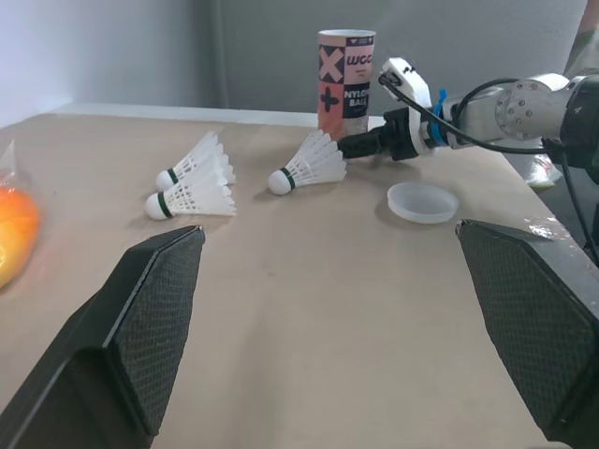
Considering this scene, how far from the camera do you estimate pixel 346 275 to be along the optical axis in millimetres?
267

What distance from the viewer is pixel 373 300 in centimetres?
24.4

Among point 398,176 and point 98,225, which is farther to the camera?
point 398,176

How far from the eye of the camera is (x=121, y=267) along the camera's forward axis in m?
0.071

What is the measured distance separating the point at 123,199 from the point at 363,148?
0.267 metres

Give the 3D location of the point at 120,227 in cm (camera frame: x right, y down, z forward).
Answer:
(-16.1, 0.3, 32.5)

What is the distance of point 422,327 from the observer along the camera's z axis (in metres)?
0.222

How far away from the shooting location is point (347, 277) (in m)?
0.266

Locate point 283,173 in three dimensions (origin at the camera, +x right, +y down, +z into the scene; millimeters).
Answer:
(-18, -52, 376)

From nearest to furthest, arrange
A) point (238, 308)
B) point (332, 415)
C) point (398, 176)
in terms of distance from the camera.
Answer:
point (332, 415) < point (238, 308) < point (398, 176)

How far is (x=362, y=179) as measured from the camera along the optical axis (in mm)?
417

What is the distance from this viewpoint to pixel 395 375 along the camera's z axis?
192 mm

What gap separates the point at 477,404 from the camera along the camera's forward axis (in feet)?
0.579

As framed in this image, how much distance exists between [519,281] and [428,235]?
251 millimetres

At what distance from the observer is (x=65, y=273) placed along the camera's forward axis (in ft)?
0.880

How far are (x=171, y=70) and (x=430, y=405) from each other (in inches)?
39.49

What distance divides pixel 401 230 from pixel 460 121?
0.142 metres

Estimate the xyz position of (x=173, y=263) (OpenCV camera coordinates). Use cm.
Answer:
(-2.7, 0.8, 7.9)

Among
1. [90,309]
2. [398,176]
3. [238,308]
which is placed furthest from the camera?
[398,176]

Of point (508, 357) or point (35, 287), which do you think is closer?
point (508, 357)

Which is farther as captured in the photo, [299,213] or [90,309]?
[299,213]

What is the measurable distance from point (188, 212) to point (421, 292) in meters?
0.210

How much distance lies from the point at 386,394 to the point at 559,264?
14.0 centimetres
